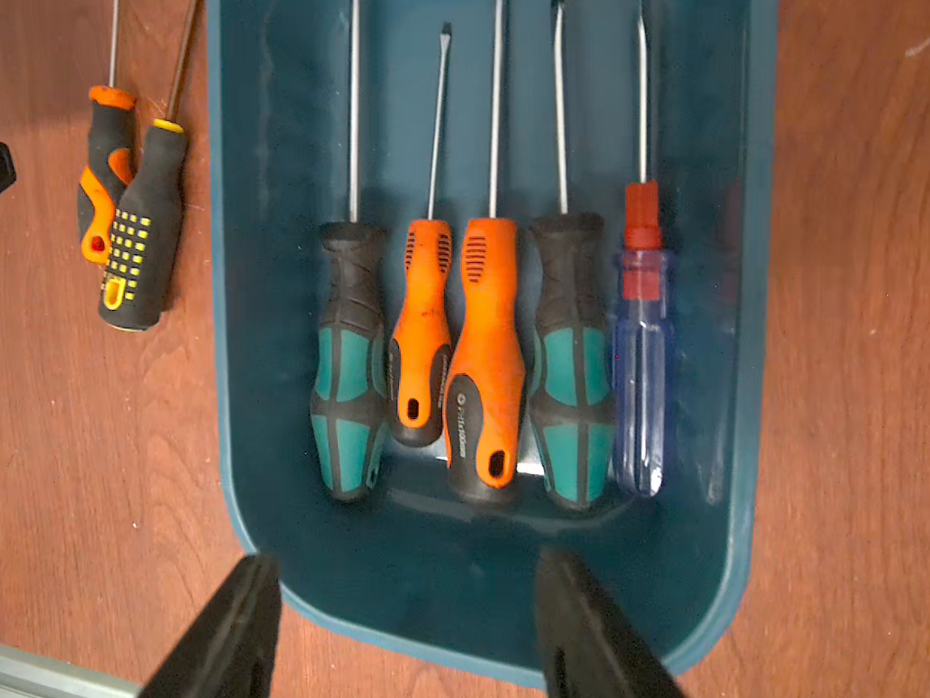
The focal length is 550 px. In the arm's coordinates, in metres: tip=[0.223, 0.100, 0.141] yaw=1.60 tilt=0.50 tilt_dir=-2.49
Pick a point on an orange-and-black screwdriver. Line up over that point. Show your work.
Orange-and-black screwdriver: at (483, 392)
Going straight down, the gripper lands at: (512, 413)
Error right in the image ≈ -0.011 m
Error up in the image ≈ 0.006 m
Image right, in the arm's axes = (cos(yaw), sin(yaw)) = (cos(1.60), sin(1.60)) = (-0.029, 1.000)
Image up, in the arm's axes = (-sin(yaw), cos(yaw)) = (-1.000, -0.029)
Move = error right × image right + error up × image up = -0.011 × (-0.029, 1.000) + 0.006 × (-1.000, -0.029) = (-0.006, -0.011) m
New position = tip + move = (0.223, 0.100) + (-0.006, -0.011) = (0.217, 0.089) m
Distance to move = √((-0.006)² + (-0.011)²) = 0.013 m
Lined up to begin with (within 0.02 m)? 0.013 < 0.02, so yes
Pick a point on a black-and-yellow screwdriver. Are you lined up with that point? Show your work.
Black-and-yellow screwdriver: at (148, 216)
Going straight down, the gripper lands at: (512, 413)
Error right in the image ≈ -0.169 m
Error up in the image ≈ 0.068 m
Image right, in the arm's axes = (cos(yaw), sin(yaw)) = (cos(1.60), sin(1.60)) = (-0.029, 1.000)
Image up, in the arm's axes = (-sin(yaw), cos(yaw)) = (-1.000, -0.029)
Move = error right × image right + error up × image up = -0.169 × (-0.029, 1.000) + 0.068 × (-1.000, -0.029) = (-0.063, -0.171) m
New position = tip + move = (0.223, 0.100) + (-0.063, -0.171) = (0.160, -0.071) m
Distance to move = √((-0.063)² + (-0.171)²) = 0.182 m
Lined up (within 0.02 m)? 0.182 ≥ 0.02, so no
